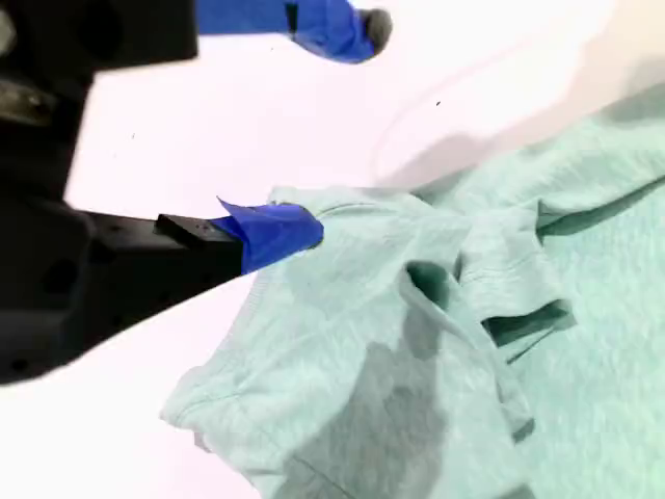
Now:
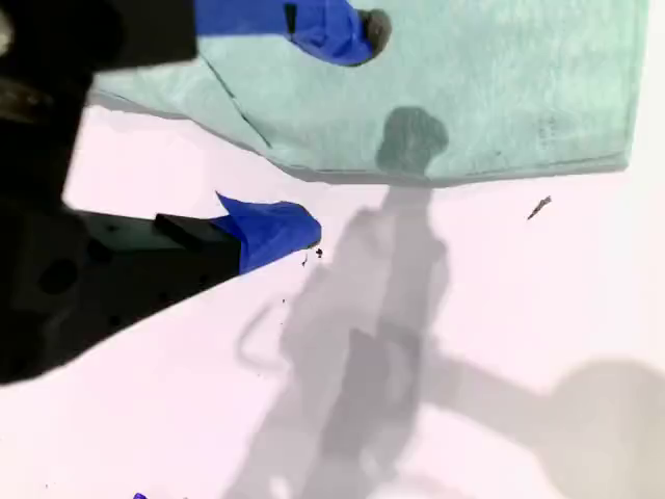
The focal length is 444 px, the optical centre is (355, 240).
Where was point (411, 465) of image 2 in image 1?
out of view
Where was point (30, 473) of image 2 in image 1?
out of view
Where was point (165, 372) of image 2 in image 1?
out of view
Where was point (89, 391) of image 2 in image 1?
out of view
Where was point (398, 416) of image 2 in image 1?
out of view
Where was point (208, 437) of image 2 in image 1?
out of view
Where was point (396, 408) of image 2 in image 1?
out of view
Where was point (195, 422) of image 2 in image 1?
out of view
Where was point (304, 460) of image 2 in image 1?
out of view
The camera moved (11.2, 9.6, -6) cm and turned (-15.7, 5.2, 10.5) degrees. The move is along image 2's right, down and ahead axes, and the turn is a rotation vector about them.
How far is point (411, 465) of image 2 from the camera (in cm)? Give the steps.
Same point in image 1: out of view, so can't triangulate
Depth ≈ 12.6 cm
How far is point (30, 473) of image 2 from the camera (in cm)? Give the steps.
Same point in image 1: out of view, so can't triangulate
Depth ≈ 25.2 cm
